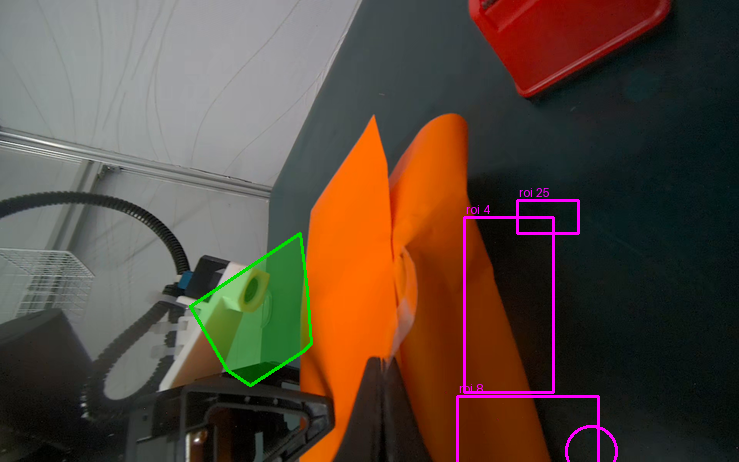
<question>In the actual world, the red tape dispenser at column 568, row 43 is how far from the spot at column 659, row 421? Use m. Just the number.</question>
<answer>0.149</answer>
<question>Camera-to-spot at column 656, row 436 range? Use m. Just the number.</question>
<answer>0.096</answer>
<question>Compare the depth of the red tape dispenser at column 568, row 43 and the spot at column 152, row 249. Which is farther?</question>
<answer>spot at column 152, row 249</answer>
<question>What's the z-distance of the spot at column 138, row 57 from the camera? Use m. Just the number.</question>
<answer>0.450</answer>
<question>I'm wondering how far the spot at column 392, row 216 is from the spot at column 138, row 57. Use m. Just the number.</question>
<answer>0.599</answer>
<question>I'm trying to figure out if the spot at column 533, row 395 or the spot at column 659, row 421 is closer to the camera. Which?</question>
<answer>spot at column 659, row 421</answer>
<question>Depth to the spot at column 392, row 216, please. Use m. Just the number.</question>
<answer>0.126</answer>
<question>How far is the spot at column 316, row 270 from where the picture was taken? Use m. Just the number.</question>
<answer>0.191</answer>
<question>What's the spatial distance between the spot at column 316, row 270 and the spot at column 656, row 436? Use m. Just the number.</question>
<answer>0.182</answer>
